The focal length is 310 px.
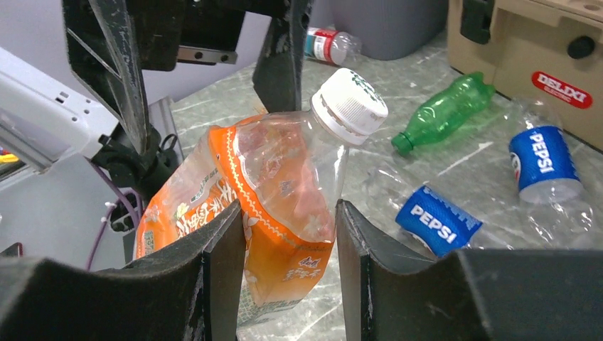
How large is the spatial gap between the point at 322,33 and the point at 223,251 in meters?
0.612

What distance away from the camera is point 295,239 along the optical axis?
0.417 ft

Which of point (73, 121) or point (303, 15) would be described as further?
point (73, 121)

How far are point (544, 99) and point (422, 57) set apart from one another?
243 millimetres

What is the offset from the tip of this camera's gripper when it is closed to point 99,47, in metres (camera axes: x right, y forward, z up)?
(-0.106, 0.014, 0.084)

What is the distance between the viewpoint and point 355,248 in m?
0.089

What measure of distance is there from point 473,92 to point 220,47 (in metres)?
0.362

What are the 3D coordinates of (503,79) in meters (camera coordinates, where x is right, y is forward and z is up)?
(0.297, 0.463, 0.136)

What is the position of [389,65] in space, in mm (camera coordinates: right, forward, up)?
(164, 612, 207)

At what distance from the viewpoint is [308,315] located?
1.175ft

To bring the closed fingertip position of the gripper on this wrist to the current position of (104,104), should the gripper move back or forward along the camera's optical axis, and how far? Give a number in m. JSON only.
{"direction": "forward", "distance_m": 0.019}

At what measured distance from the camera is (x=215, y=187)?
0.477 feet

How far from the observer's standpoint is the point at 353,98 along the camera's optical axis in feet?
0.402

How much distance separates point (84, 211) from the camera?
0.557 metres

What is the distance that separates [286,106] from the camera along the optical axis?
208mm

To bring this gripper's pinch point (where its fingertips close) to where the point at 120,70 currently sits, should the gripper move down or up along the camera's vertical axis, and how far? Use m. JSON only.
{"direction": "up", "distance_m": 0.067}

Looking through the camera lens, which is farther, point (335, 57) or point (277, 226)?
point (335, 57)

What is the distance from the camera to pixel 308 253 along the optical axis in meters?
0.133

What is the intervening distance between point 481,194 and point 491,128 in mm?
122

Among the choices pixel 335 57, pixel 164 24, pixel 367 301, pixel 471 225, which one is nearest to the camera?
pixel 367 301

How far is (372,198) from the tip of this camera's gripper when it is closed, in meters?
0.303

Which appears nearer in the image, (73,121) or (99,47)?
(99,47)

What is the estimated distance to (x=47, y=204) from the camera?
59.6cm

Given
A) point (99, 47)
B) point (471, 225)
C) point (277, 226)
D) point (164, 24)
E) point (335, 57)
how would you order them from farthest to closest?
point (335, 57) → point (471, 225) → point (164, 24) → point (99, 47) → point (277, 226)

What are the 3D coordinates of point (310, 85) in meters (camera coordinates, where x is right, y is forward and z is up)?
(0.007, 0.632, 0.171)

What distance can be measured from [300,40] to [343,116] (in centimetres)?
10.5

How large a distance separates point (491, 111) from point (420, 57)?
0.191 m
